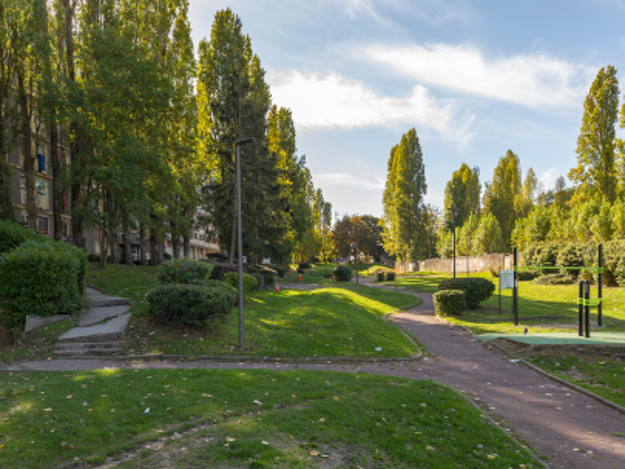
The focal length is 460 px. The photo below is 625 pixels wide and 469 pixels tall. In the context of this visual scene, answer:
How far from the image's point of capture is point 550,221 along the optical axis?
47.2m

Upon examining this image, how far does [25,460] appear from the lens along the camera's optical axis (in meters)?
5.18

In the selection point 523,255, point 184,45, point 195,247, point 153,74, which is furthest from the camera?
point 195,247

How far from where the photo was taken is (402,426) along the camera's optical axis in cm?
712

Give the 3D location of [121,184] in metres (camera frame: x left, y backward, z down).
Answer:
(9.30, -21.17, -2.45)

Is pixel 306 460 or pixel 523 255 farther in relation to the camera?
pixel 523 255

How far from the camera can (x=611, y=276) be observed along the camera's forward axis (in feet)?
106

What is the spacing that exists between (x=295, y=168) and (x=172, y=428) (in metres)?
43.1

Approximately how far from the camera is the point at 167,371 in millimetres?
9998

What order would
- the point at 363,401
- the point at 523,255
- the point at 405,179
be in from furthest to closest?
the point at 405,179
the point at 523,255
the point at 363,401

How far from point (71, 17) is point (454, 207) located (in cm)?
6019

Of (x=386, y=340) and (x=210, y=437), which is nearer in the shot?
(x=210, y=437)

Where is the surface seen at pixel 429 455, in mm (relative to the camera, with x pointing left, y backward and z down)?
(-1474, -6212, 2829)

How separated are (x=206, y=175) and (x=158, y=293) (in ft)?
68.6

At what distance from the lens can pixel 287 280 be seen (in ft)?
147

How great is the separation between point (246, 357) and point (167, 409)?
5.27 m

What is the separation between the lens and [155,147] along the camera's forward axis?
2344 cm

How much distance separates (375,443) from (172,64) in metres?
28.6

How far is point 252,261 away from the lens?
3980 centimetres

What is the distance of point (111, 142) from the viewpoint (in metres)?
22.4

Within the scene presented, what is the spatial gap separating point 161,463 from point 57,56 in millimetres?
25865

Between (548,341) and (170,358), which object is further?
(548,341)

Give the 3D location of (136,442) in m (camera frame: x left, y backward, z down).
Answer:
(2.32, -5.94, 2.70)
